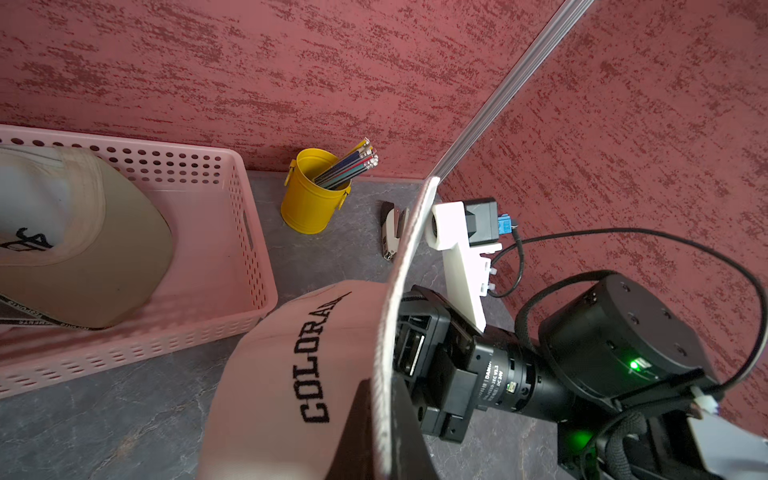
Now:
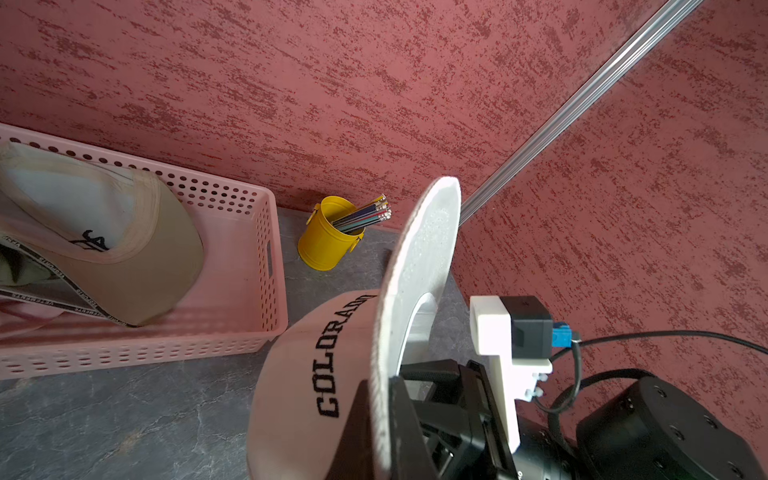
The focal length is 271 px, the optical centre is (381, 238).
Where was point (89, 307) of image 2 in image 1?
[34, 318]
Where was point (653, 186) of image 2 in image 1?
[675, 84]
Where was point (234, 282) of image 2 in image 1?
[214, 260]
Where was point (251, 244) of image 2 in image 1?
[227, 216]
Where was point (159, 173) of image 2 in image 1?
[94, 148]
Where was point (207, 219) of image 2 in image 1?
[170, 195]
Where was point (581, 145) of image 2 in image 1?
[588, 47]
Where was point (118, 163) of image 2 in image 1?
[38, 143]
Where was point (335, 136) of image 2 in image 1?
[300, 74]
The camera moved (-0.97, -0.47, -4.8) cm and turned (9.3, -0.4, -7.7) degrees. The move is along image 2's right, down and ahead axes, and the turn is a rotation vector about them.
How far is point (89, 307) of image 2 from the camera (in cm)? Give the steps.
Same point in image 1: (34, 318)
Lens distortion: small
Without the rotation = (34, 318) rotated by (-9.3, 0.4, 7.7) degrees = (11, 317)
Shift in x = 11 - 89 = -78 px
Pixels from centre = 11 - 381 = -370 px
Depth = (focal length · move right - pixels from centre · move ahead) / shift = (271 · (-0.97) - (-370) · (-4.8)) / (-78) = (-262.87 - 1776) / (-78) = -2038.87 / (-78) = 26.1 cm
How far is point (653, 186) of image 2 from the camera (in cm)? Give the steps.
Same point in image 1: (675, 84)
Lens distortion: small, but non-square pixels can throw off triangulation
Depth ≈ 54.8 cm
